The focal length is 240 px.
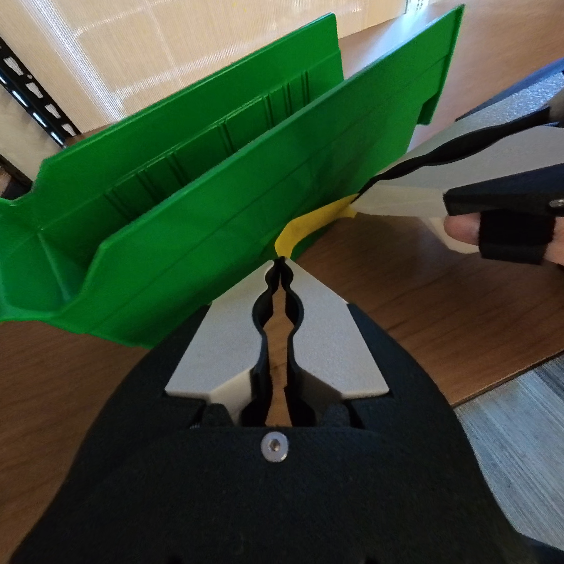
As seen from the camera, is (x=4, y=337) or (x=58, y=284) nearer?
(x=58, y=284)

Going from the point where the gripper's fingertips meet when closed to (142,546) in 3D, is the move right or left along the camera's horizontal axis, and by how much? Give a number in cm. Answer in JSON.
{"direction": "left", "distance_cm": 2.2}

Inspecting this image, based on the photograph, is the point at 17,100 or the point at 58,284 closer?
the point at 58,284

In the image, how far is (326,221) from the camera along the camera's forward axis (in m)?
0.17

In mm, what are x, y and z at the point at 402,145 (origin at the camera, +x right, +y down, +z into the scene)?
(107, -121, 210)

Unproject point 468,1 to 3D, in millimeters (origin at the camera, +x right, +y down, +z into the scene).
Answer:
(363, -545, 461)

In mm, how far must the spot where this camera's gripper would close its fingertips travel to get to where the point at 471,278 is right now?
126

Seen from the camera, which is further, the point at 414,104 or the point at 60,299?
the point at 414,104

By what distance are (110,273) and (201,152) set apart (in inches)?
5.08

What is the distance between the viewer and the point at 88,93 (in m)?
0.41

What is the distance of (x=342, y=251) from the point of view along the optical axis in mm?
187

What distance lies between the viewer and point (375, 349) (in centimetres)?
7.6

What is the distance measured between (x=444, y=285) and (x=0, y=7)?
637 millimetres

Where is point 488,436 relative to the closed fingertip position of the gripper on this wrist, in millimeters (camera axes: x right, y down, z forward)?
(871, 665, 844)

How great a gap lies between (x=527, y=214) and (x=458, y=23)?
152mm

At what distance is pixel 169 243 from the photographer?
3.81 inches

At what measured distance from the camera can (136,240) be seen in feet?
0.28

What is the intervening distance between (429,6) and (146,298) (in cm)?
78.9

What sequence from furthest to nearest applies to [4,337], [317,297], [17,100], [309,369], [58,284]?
1. [17,100]
2. [4,337]
3. [58,284]
4. [317,297]
5. [309,369]

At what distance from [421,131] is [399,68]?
147 millimetres

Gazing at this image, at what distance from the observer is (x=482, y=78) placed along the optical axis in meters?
0.29

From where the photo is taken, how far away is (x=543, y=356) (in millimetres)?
125

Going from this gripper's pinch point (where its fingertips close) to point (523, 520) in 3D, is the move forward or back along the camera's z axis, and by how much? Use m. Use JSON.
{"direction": "forward", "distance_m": 0.705}

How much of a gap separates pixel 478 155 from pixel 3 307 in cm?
19.8

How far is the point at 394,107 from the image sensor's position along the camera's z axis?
16.1 cm

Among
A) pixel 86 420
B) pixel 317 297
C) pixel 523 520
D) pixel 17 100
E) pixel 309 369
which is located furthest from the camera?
pixel 523 520

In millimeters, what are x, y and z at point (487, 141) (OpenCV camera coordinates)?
(100, -69, 116)
